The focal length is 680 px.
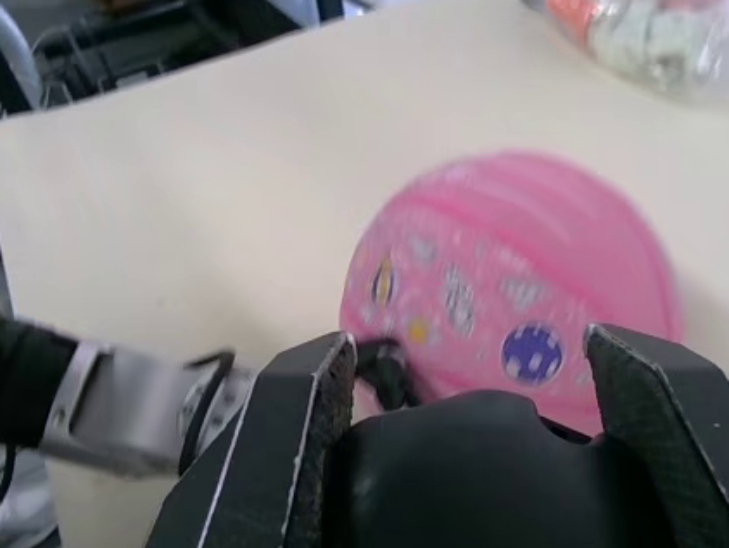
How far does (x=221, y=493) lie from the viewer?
0.062 meters

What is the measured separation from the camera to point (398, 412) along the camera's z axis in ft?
0.285

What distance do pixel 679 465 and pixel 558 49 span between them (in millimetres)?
759

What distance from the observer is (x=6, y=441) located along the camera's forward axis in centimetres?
32.9

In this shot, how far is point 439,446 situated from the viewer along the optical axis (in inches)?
2.99

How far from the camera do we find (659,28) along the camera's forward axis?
651mm

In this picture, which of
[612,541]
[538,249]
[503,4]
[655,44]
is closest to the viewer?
[612,541]

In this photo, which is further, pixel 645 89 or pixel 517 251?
pixel 645 89

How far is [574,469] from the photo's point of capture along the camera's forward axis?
74mm

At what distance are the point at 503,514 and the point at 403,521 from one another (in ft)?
0.034

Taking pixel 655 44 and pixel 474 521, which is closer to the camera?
pixel 474 521

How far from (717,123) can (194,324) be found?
49.6cm

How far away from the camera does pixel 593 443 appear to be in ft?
0.264

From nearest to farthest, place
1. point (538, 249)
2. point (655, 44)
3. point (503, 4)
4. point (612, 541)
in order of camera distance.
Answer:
point (612, 541), point (538, 249), point (655, 44), point (503, 4)

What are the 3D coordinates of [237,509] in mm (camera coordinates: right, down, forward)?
(-11, 21, 60)

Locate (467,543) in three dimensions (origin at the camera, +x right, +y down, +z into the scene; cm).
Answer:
(1.0, 2.7, 6.6)

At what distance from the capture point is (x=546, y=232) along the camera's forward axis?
305 mm

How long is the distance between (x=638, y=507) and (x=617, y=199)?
276 millimetres

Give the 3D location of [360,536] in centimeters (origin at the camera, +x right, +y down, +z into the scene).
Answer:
(0.0, 2.7, 6.8)

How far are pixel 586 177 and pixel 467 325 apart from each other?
10.1cm

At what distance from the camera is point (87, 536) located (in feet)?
1.254

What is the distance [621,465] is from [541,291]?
0.223m

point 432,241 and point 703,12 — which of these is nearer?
point 432,241
